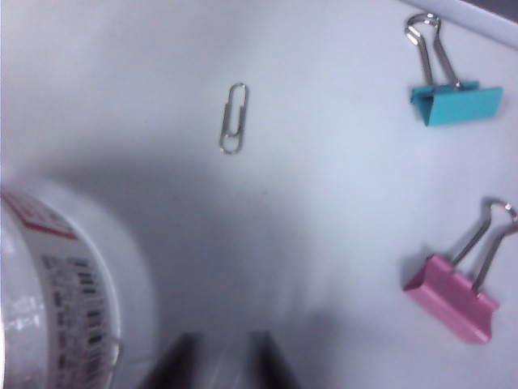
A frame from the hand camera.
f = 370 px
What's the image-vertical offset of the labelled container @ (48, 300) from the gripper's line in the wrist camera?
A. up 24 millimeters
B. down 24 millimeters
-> A.
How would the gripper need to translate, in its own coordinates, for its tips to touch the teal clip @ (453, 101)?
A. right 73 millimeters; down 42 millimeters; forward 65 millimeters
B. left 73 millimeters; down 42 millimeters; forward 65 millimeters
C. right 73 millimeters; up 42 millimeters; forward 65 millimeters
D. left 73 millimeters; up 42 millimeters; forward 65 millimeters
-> C.
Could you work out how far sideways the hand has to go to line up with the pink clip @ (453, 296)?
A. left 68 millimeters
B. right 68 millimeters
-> B.
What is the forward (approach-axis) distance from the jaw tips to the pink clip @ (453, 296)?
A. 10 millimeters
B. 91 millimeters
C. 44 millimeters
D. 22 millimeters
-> D.
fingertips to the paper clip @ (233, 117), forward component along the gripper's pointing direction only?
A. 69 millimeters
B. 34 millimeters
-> A.
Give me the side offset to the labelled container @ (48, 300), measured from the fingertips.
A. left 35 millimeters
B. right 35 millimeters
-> A.
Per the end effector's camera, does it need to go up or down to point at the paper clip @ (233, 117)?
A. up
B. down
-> A.
